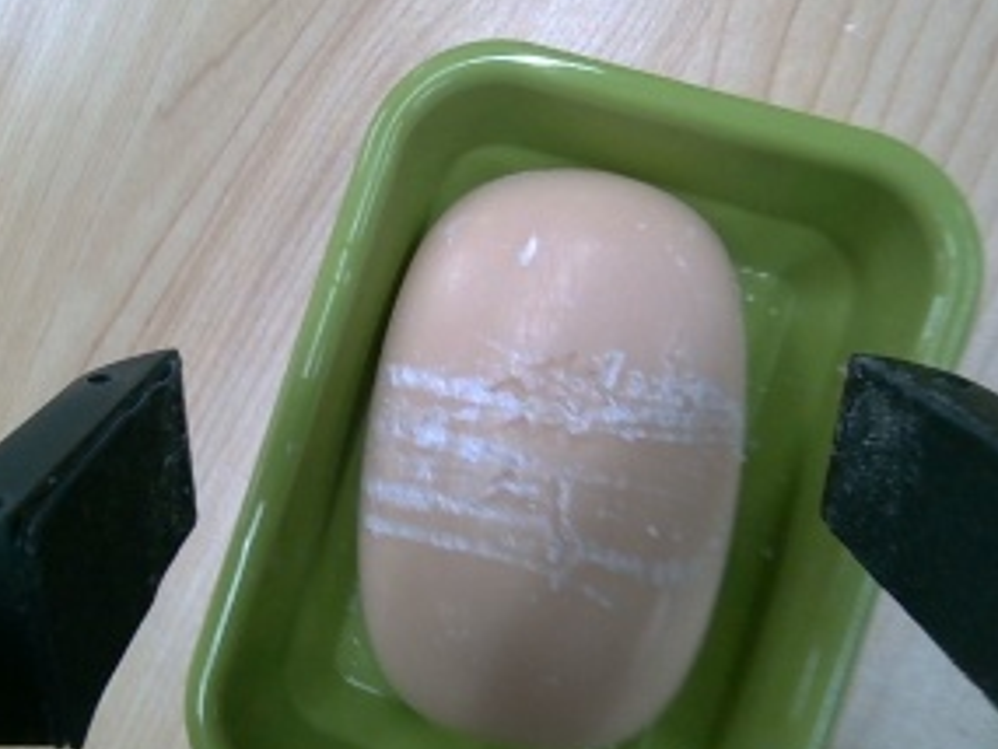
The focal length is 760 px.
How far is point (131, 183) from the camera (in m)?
0.165
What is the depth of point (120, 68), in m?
0.167
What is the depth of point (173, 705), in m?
0.159
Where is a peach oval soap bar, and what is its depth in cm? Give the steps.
Location: (555, 460)
Edges: (511, 743), (593, 171)
Size in the image = sqrt((593 - 511)**2 + (743 - 171)**2) = 578 px
Actual size ~ 9.3 cm
Depth = focal length * actual size / size in the image = 760 * 9.3 / 578 = 12.2 cm
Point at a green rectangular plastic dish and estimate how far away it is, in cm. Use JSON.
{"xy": [898, 257], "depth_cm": 11.8}
